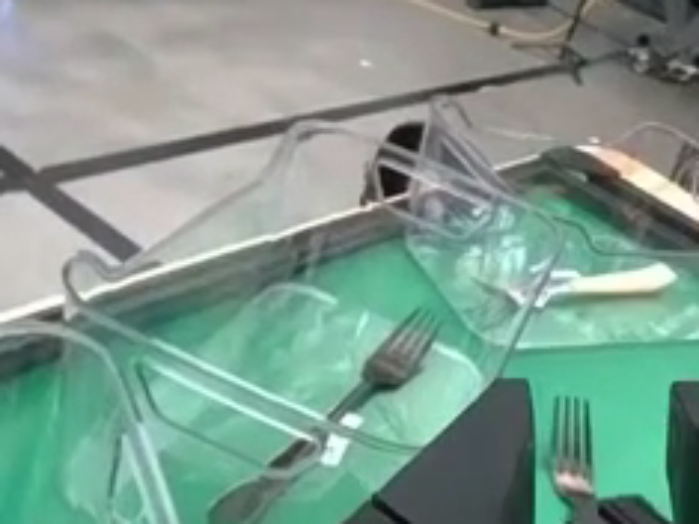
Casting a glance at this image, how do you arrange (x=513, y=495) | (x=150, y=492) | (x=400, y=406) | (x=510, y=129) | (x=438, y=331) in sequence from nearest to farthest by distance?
(x=513, y=495) < (x=150, y=492) < (x=400, y=406) < (x=438, y=331) < (x=510, y=129)

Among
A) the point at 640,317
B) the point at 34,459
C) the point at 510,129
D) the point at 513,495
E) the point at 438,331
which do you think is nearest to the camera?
the point at 513,495

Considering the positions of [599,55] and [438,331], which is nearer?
[438,331]

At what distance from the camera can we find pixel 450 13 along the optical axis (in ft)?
13.76

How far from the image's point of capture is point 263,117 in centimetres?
279.9

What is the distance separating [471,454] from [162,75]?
2882mm

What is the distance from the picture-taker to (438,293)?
2.116ft

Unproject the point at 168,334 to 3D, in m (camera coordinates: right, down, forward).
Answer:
(-0.093, 0.038, 0.531)

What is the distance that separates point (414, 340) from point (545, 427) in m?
0.09

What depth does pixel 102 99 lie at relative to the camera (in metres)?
2.64

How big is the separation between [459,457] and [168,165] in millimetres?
2405

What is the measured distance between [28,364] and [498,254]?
1.093ft

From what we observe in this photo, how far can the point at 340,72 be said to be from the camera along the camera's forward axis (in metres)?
3.23

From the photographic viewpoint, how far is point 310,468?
1.528ft

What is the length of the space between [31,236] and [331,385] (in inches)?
64.54

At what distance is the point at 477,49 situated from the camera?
3.84 m

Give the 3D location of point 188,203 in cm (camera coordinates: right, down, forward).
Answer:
(-35.7, -13.4, 230.8)

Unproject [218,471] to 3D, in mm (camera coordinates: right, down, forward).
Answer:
(-57, 95, 452)

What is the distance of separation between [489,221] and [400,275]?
0.10m

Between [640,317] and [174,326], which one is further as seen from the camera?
[640,317]

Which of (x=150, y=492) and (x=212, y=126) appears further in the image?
(x=212, y=126)

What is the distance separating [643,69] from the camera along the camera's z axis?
13.985ft

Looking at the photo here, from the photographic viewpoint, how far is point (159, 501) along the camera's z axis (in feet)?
0.95
